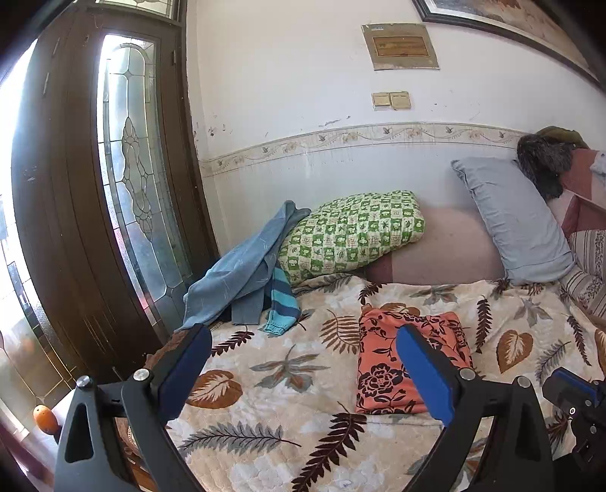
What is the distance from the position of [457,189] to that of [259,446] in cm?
115.5

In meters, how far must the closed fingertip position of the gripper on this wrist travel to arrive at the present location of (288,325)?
0.514

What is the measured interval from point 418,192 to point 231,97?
1.097 meters

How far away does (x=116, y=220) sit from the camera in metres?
0.712

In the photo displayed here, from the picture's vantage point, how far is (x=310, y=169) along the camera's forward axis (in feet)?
3.459

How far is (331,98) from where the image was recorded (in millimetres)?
884

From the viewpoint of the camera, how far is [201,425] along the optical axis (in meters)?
0.336

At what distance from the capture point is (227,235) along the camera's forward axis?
137.0 cm

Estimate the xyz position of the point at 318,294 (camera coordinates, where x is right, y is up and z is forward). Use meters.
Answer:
(0.052, -0.110, 0.741)

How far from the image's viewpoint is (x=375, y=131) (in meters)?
0.888

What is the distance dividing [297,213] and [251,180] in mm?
439

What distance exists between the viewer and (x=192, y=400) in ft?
1.290

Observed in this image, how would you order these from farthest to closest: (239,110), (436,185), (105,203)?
1. (239,110)
2. (436,185)
3. (105,203)

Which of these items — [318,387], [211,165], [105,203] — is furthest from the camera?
[211,165]

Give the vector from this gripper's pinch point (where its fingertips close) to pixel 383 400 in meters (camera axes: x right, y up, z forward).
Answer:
(0.140, -0.205, 0.198)

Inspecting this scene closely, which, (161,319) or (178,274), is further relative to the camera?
(178,274)

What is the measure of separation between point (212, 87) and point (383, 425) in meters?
1.609

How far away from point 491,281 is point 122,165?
144.7 cm

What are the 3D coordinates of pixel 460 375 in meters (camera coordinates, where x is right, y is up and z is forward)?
(0.060, -0.043, 0.065)

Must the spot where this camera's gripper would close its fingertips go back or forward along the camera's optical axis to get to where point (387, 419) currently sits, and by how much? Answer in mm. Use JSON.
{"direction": "forward", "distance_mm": 183}

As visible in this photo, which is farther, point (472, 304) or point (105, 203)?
point (105, 203)

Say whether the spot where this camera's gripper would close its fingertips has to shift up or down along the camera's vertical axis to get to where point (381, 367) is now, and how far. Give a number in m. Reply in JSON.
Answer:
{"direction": "down", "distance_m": 0.167}

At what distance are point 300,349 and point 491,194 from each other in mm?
830

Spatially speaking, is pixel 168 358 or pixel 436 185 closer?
pixel 168 358

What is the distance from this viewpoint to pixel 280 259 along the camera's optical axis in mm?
754

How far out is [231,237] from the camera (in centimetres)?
136.7

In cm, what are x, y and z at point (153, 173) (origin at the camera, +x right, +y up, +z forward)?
(-69.6, 40.9, 87.0)
